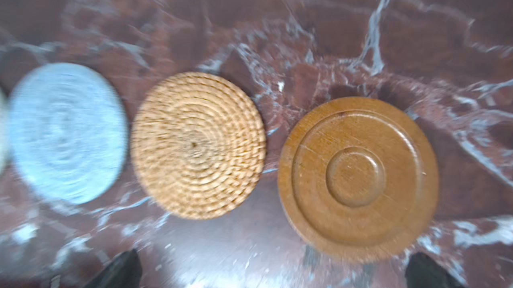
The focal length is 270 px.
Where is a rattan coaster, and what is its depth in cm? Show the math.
Pixel: (197, 143)
Opposite edges: (198, 72), (198, 218)
Size in the image = 218 - 72 = 146 px
True size ~ 10.7 cm
Depth = focal length * true size / size in the image = 270 * 10.7 / 146 = 19.8 cm
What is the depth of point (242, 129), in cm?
20.6
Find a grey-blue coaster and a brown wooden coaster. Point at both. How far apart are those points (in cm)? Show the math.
Grey-blue coaster: pixel (67, 111), depth ~ 22.4 cm
Brown wooden coaster: pixel (358, 165), depth ~ 19.3 cm
Difference in the image plane ~ 23.2 cm
Depth difference = 22.4 - 19.3 = 3.1 cm
Distance = sqrt(difference in the image plane**2 + depth difference**2) = sqrt(23.2**2 + 3.1**2) = 23.4 cm
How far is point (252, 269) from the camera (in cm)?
21.1
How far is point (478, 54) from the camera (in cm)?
18.9
